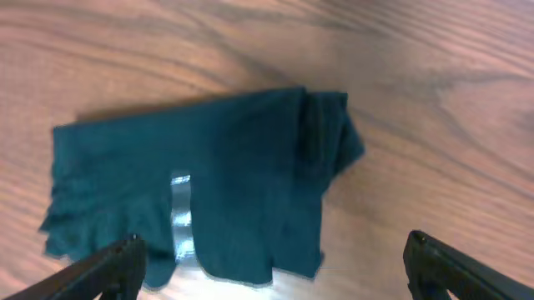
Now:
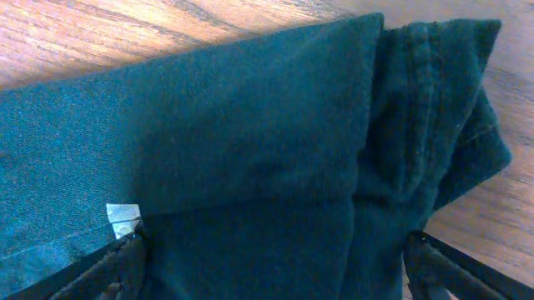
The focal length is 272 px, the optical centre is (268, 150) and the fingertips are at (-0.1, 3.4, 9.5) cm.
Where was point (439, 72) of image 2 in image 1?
[326, 114]
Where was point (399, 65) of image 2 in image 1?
[311, 111]
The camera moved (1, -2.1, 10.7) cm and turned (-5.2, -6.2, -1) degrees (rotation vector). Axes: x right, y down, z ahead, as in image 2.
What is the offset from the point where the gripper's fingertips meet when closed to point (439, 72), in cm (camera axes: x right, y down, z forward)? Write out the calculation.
Match in image 1: (326, 114)
Lens distortion: small
With the camera's turn undone = (326, 114) rotated by (5.2, 6.2, 1) degrees = (360, 88)
Disparity in x = 360 - 439 = -79 px
Pixels from centre = 360 - 268 = 92 px
Depth = (focal length · move right - pixels from centre · move ahead) / disparity = (272 · 1 - 92 · 10.7) / (-79) = (272 - 984.4) / (-79) = -712.4 / (-79) = 9.0 cm
Right of the camera = (x - centre x) · depth / focal length = (439 - 268) · 9.0 / 272 = 5.7 cm
Down from the camera = (y - centre y) · depth / focal length = (72 - 150) · 9.0 / 272 = -2.6 cm
From the fingertips = (right, down, depth) - fingertips = (5.7, -2.6, 9.0) - (-0.1, 3.4, 9.5) = (5.8, -6.0, -0.5) cm
Between the fingers? no
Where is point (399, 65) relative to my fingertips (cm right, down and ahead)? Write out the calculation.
Match in image 1: (311, 111)
Lens distortion: small
With the camera's turn undone = (311, 111) rotated by (5.2, 6.2, 1) degrees = (344, 85)
Disparity in x = 344 - 399 = -55 px
Pixels from centre = 344 - 268 = 76 px
Depth = (focal length · move right - pixels from centre · move ahead) / disparity = (272 · 1 - 76 · 10.7) / (-55) = (272 - 813.2) / (-55) = -541.2 / (-55) = 9.8 cm
Right of the camera = (x - centre x) · depth / focal length = (399 - 268) · 9.8 / 272 = 4.7 cm
Down from the camera = (y - centre y) · depth / focal length = (65 - 150) · 9.8 / 272 = -3.1 cm
From the fingertips = (right, down, depth) - fingertips = (4.7, -3.1, 9.8) - (-0.1, 3.4, 9.5) = (4.8, -6.5, 0.3) cm
Between the fingers? no
